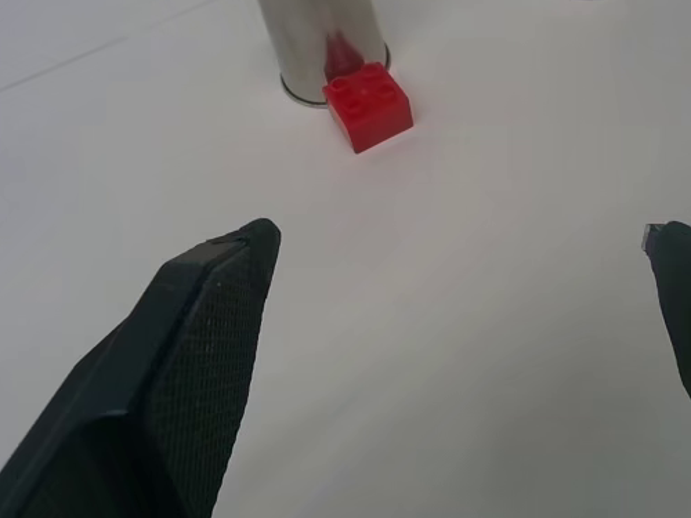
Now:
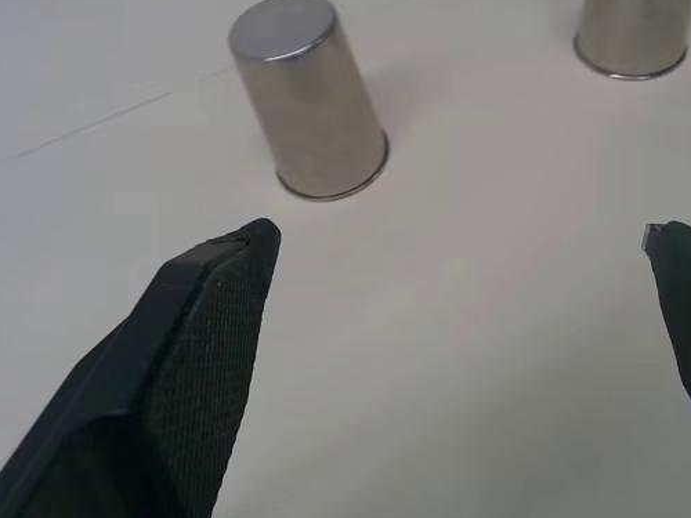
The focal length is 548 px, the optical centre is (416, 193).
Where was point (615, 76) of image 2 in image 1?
out of view
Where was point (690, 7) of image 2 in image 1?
out of view
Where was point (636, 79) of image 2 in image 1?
out of view
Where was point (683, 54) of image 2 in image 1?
out of view
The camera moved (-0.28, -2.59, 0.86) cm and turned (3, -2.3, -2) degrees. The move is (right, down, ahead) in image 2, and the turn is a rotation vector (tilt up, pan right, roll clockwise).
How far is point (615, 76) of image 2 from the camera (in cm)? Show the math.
Same point in image 1: out of view, so can't triangulate
Depth ~ 28.7 cm
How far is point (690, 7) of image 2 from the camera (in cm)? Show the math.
Same point in image 1: out of view, so can't triangulate
Depth ~ 26.7 cm
